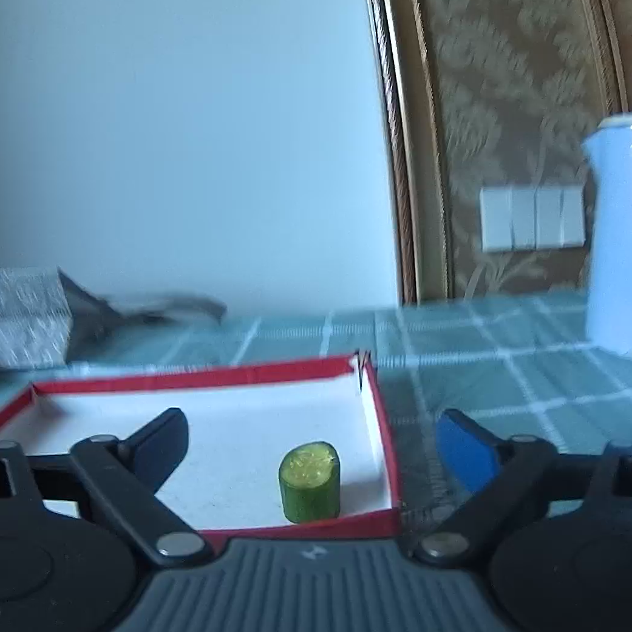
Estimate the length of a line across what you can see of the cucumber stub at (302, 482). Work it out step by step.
Real span ≈ 3.1 cm
Opposite edges: (279, 486), (340, 478)
Span in the image = √((340 − 279)² + (486 − 478)²) = 62 px
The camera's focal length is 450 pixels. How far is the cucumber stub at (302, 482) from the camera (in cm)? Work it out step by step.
Distance = focal length × real span / span in the image = 450 × 3.1 / 62 = 22.5 cm
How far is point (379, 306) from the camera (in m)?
0.749
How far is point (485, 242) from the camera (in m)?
0.624
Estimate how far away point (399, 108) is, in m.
0.578
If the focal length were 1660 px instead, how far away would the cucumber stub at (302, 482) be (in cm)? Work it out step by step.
Distance = focal length × real span / span in the image = 1660 × 3.1 / 62 = 83.0 cm
